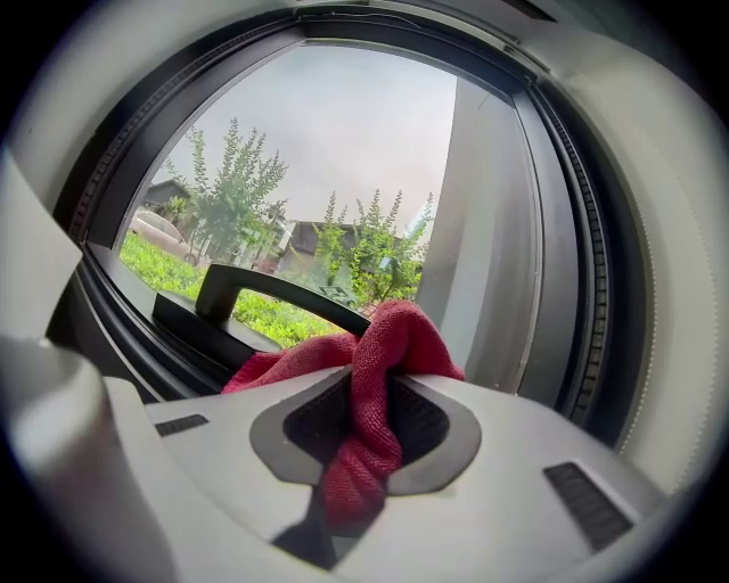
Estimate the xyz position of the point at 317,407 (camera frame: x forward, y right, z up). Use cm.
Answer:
(6.6, -2.2, -5.4)

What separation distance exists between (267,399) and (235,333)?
58 mm

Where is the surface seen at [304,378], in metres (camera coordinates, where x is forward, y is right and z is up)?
(0.082, -0.033, -0.049)

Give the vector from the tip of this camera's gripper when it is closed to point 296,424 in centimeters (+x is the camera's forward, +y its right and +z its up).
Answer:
(-5.2, -2.1, -0.2)

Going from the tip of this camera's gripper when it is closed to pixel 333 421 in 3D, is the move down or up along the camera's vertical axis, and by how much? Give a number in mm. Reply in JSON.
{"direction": "down", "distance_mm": 20}

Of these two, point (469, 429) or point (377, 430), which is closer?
point (469, 429)

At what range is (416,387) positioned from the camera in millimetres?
76

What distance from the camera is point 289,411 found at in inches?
2.10

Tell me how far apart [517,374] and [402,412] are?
0.192 meters

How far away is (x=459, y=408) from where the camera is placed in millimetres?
55

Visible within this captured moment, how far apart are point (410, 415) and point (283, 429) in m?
0.062

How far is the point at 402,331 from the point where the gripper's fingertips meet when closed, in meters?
0.039

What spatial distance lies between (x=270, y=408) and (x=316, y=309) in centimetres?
5.8

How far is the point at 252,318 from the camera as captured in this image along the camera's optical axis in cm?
56.1

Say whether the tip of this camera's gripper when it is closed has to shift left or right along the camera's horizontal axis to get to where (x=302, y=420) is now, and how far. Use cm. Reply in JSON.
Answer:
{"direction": "left", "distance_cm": 2.0}

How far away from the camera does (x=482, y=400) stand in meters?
0.057

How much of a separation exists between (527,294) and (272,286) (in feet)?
0.971

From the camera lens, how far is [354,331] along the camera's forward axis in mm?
103

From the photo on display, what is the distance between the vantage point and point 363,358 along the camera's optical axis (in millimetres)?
94

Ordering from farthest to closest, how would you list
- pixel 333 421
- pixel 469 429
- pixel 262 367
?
pixel 262 367, pixel 333 421, pixel 469 429

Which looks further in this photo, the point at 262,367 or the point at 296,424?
the point at 262,367

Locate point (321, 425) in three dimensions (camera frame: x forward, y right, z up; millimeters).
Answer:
(69, -22, -68)

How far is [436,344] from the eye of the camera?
0.322 feet

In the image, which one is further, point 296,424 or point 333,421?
point 333,421

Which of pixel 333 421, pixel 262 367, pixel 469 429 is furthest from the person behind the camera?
pixel 262 367

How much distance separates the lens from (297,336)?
54.7 centimetres

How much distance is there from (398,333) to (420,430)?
0.053 metres
